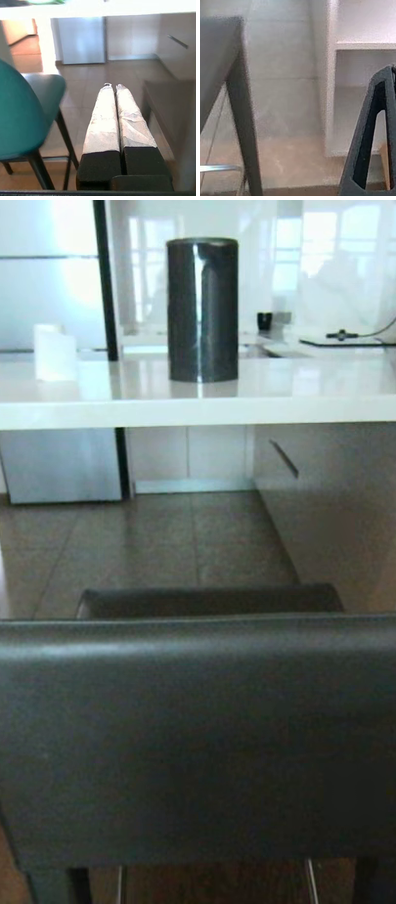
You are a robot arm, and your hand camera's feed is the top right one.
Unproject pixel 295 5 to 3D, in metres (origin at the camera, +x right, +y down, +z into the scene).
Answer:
(-0.004, -0.555, 2.252)

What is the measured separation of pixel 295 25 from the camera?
204.0cm

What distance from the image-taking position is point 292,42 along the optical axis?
187.6 centimetres

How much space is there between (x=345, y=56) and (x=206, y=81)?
79.3 cm

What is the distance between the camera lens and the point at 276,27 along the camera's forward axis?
2.01 m

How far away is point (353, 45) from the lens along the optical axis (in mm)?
862

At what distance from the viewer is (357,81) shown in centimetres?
133.9

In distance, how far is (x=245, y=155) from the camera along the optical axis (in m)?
0.88

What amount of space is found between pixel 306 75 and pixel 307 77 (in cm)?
1.4

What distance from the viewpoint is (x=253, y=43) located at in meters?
1.87

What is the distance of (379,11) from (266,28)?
1082mm

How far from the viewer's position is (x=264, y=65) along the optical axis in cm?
170.4

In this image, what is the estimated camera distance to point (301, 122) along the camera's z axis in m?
1.37

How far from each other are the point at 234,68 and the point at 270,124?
638 mm

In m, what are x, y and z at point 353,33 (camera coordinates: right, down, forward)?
(0.137, -0.157, 0.895)

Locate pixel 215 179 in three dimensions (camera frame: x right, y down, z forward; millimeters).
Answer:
(-234, 240, 1165)
